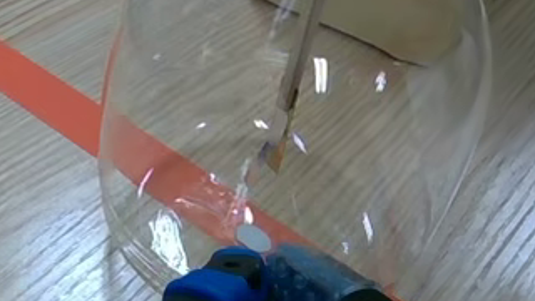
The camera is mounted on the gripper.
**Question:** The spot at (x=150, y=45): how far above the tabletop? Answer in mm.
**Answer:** It's 69 mm up.

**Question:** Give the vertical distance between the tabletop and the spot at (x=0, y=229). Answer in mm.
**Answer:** Its height is 0 mm.

